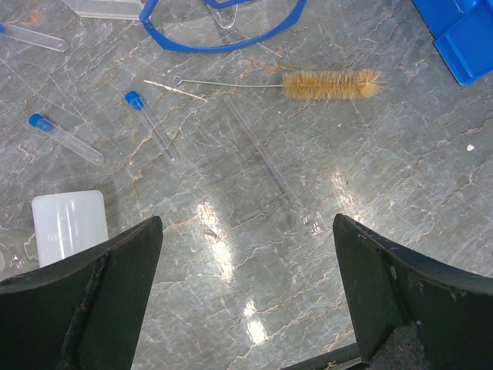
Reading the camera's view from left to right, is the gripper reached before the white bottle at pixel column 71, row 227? no
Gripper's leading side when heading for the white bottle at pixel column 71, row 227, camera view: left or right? left
